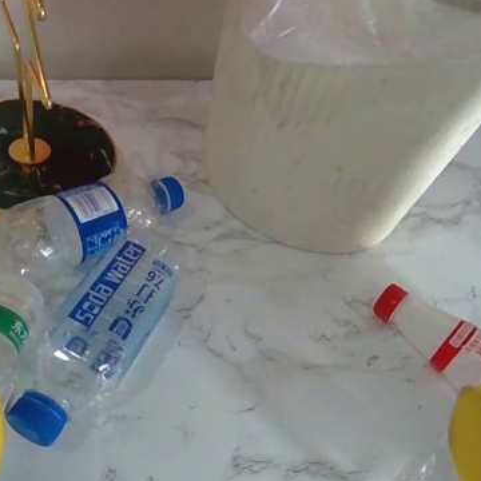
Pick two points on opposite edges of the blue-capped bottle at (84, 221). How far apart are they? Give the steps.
True size ≈ 15.8 cm
Edge pixels: (1, 254), (181, 184)
Size in the image = √((181 − 1)² + (254 − 184)²) = 193 px
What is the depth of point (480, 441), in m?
0.085
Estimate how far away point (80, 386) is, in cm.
32.8
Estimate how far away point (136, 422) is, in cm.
35.1
